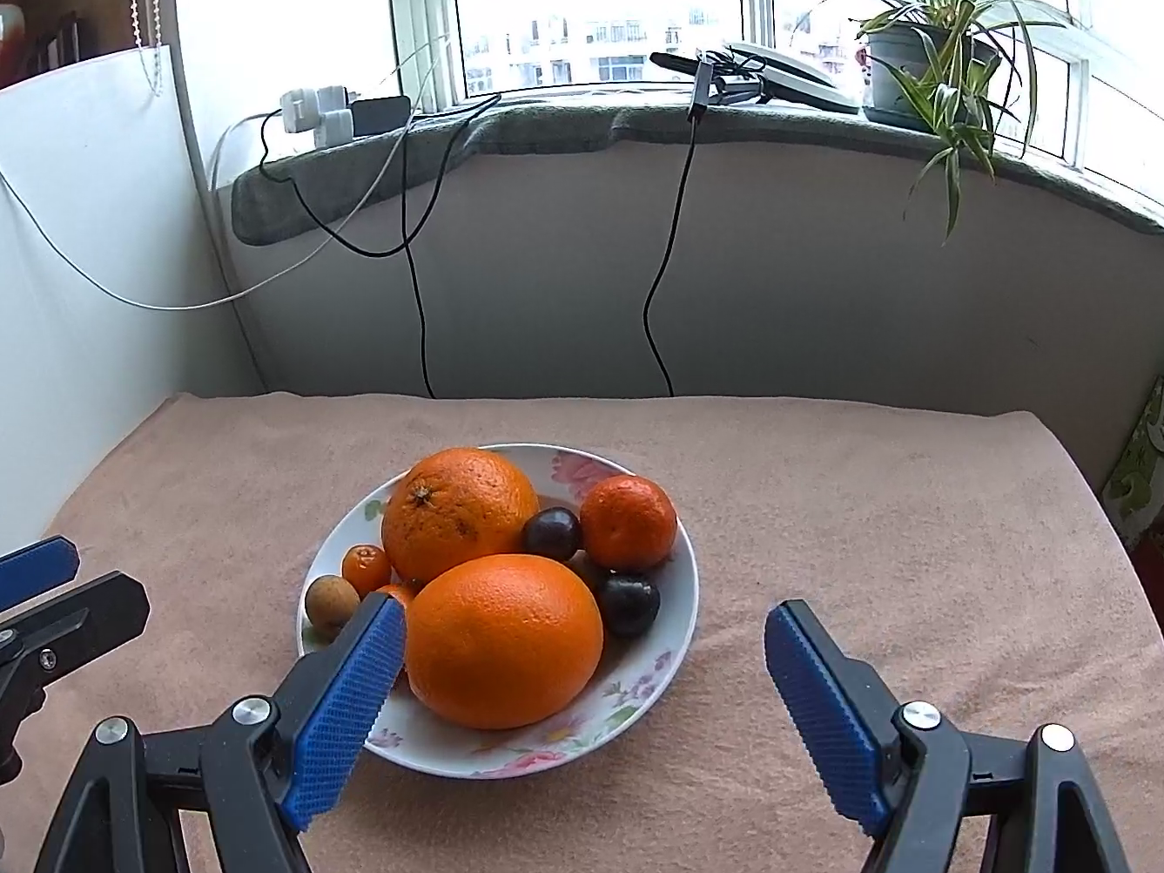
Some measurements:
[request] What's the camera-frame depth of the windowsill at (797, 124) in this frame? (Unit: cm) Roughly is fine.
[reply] 35 centimeters.
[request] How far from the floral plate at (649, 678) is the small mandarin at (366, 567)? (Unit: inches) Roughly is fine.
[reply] 5 inches
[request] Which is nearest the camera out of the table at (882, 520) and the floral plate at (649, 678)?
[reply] The floral plate sits closer.
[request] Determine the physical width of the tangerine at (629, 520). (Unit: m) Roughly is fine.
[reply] I'd put it at 0.04 meters.
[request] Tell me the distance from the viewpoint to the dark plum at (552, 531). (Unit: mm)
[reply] Roughly 214 millimeters.
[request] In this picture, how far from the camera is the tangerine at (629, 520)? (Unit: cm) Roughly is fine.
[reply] About 21 centimeters from the camera.
